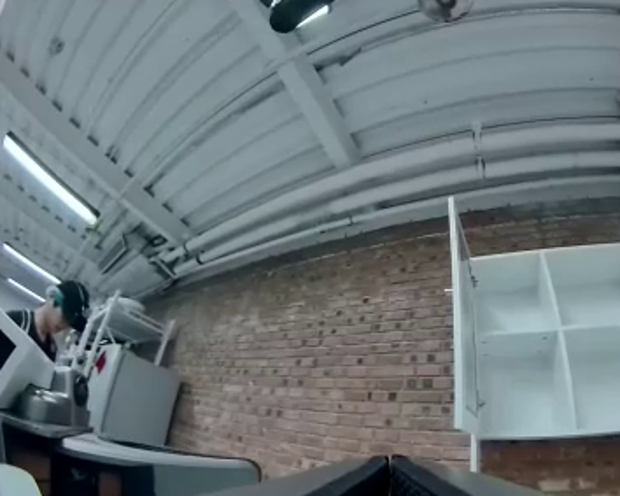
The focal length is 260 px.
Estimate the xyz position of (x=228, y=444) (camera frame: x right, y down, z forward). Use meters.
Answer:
(-0.561, 1.106, 1.335)

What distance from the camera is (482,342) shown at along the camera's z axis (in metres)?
0.699

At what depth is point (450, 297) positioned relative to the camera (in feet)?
3.757

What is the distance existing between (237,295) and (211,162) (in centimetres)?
107.1

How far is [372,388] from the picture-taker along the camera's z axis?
1069mm

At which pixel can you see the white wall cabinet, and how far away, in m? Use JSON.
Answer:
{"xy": [603, 333], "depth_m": 0.468}

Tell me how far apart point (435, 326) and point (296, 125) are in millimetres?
1528

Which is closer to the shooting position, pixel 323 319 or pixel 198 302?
pixel 323 319

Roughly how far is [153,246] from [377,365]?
2903mm

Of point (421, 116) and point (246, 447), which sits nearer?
point (246, 447)

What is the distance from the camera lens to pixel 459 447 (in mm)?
689

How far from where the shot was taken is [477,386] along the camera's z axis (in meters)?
0.549

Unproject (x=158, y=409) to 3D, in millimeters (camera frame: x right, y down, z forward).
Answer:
(-1169, 1054, 1667)

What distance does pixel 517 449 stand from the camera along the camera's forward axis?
56.0 centimetres

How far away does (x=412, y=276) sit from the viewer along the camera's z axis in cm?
136.3

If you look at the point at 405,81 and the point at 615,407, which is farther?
the point at 405,81

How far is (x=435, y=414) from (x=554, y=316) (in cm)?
61.4

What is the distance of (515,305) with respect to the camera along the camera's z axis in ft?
2.807
